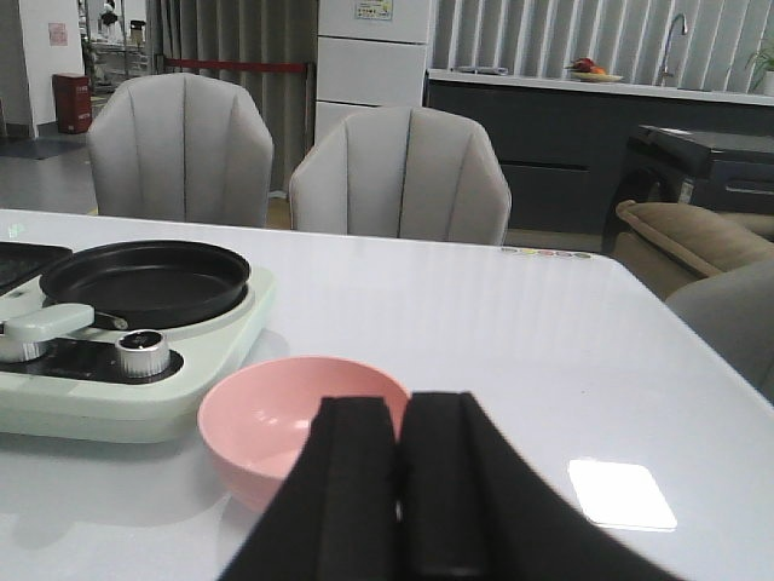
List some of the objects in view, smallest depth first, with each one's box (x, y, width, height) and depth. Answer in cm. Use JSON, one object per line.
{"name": "pink bowl", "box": [198, 356, 211, 155], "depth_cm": 40.2}
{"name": "black frying pan", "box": [40, 240, 210, 89], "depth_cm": 54.1}
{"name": "brown cushion", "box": [617, 200, 157, 77], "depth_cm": 131.7}
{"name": "beige upholstered chair", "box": [289, 107, 221, 138], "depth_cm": 135.8}
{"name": "beige upholstered chair", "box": [612, 201, 162, 98], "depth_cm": 143.1}
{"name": "beige upholstered chair", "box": [87, 74, 186, 152], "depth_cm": 171.5}

